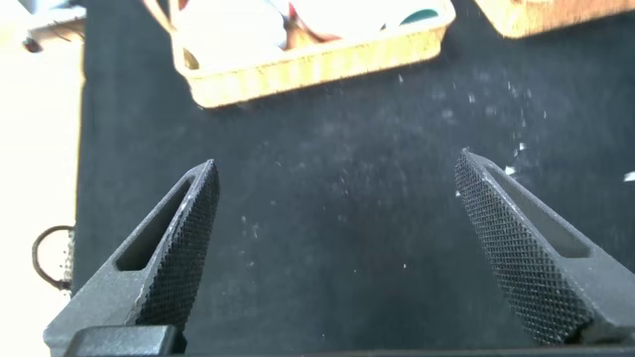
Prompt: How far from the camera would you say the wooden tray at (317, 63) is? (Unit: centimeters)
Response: 46.0 centimeters

